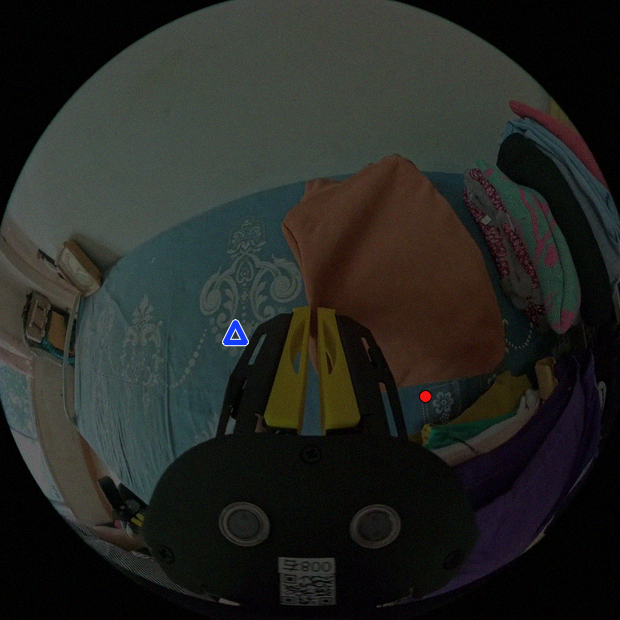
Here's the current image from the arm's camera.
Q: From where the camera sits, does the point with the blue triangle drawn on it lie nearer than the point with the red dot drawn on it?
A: Nope
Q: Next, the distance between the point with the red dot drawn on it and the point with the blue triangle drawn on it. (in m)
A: Approx. 0.425 m
